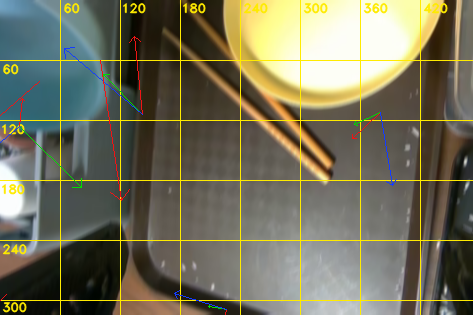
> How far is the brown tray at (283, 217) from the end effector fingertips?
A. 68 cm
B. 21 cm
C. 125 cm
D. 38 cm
B.
